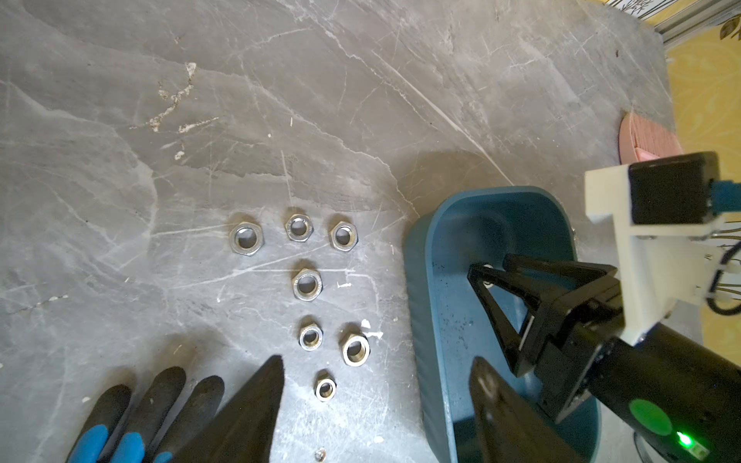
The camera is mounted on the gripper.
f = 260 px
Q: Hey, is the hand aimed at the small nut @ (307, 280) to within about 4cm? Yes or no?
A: No.
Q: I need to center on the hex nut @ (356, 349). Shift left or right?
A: With the gripper as reference, the hex nut @ (356, 349) sits to the left.
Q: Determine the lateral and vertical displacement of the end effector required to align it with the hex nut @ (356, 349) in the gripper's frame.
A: The alignment correction needed for the hex nut @ (356, 349) in the gripper's own frame is 1.4cm to the left and 11.0cm down.
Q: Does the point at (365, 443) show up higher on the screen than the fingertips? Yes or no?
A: No.
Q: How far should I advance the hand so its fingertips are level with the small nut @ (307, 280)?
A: Along where the gripper points, the separation between its tips and the small nut @ (307, 280) is 11.8cm.
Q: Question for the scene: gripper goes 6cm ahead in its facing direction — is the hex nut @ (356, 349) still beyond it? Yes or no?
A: Yes.
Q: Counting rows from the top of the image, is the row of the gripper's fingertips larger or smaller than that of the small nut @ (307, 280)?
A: The row number is larger for the gripper's fingertips.
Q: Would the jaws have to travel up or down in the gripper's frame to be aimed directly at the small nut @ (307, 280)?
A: To aim directly at the small nut @ (307, 280), the end effector must shift, in its own frame, down.
